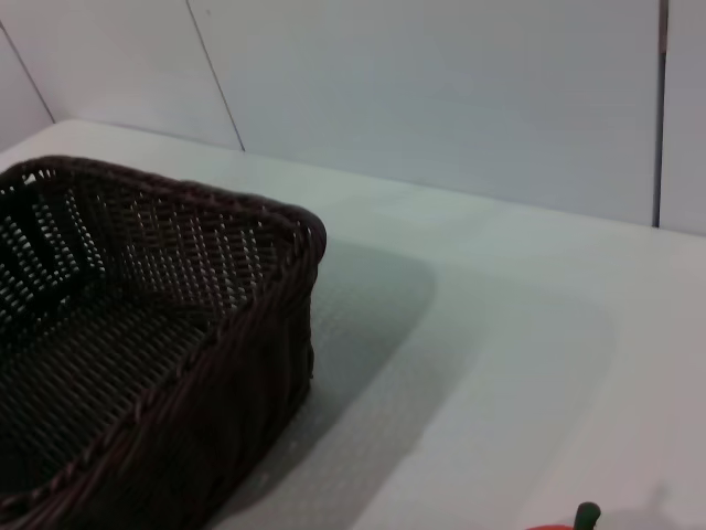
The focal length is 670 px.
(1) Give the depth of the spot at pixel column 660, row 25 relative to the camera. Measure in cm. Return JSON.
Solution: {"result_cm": 42.9}
